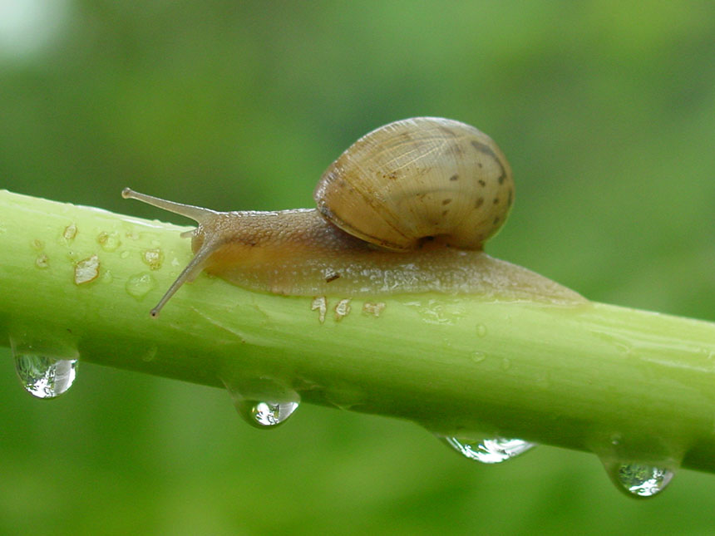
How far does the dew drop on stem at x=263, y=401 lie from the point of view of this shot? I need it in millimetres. About 59 mm from the camera.
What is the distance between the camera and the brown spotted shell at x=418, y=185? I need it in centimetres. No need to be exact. The brown spotted shell at x=418, y=185 sits about 8 cm away.
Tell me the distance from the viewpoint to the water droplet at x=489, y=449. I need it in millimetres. The camera is 61 mm from the water droplet at x=489, y=449.
